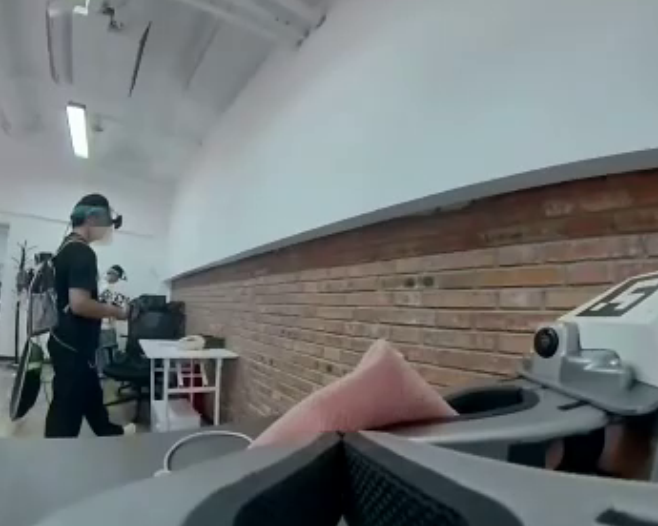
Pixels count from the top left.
Could you check which is nearer to the camera, pixel (168,185) or pixel (525,61)?
pixel (525,61)
Could you check which is nearer to the camera, pixel (103,368) or pixel (271,250)?
pixel (271,250)
Could you check which is nearer to the camera, pixel (231,210) or pixel (433,199)?
pixel (433,199)
What's the distance between pixel (271,250) and pixel (231,210)? No need to be exact.
approximately 58 cm
How far do you reckon pixel (433,199) is from pixel (103,368)? No need to be exact.
approximately 323 cm
